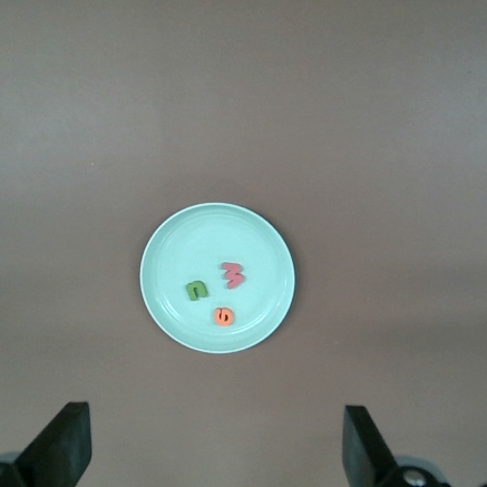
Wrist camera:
Could a parallel gripper set to 82 mm close around the blue plate at (185, 283)?
no

